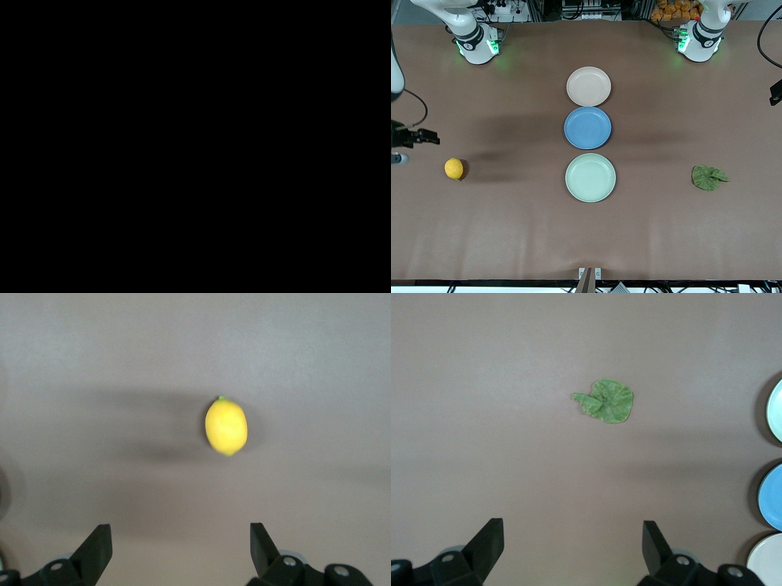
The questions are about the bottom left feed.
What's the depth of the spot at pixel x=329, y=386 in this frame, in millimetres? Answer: 346 millimetres
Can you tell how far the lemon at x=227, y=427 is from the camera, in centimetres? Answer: 32.1 centimetres
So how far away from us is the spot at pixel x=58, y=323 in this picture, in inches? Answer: 14.6 inches
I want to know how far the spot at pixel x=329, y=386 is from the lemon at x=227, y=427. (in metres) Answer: 0.169 metres
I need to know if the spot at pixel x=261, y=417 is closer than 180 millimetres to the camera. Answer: no
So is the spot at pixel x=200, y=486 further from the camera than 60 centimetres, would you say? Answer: no
